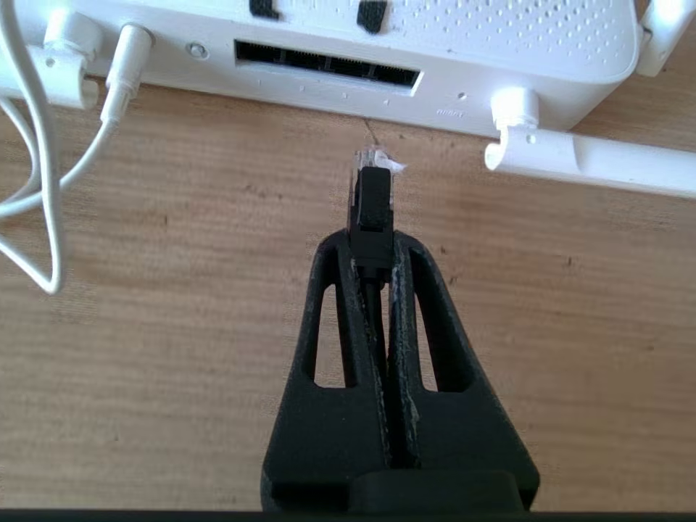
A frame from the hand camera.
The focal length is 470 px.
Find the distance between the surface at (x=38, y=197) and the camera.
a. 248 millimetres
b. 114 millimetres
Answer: b
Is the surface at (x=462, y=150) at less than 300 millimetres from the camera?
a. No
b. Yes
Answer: b
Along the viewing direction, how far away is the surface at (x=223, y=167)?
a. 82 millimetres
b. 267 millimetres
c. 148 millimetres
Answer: c
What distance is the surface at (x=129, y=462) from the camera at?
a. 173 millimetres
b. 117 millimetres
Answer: b
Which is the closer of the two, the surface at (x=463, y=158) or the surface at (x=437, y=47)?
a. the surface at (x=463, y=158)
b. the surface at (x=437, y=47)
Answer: b
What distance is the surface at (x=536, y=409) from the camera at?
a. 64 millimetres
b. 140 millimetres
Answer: b
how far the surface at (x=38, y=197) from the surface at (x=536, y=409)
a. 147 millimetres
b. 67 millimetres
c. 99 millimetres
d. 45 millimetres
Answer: a
